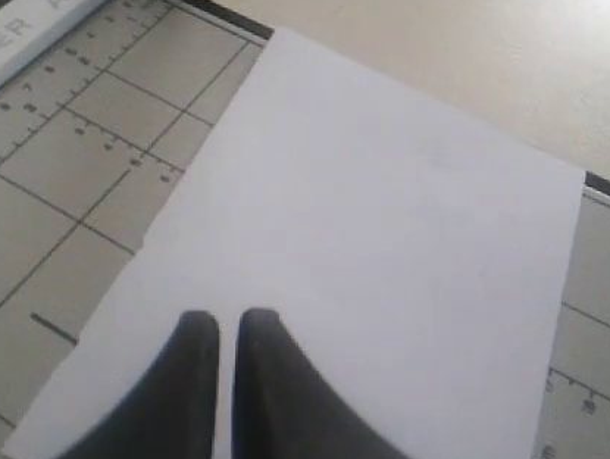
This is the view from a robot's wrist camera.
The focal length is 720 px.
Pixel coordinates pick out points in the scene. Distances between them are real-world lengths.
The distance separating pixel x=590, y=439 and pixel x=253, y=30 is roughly one hundred fifty-seven millimetres.
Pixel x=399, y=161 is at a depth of two hundred eighteen millimetres.
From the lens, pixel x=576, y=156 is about two hundred seventy-eight millimetres away.
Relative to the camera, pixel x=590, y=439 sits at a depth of one hundred seventy-six millimetres.
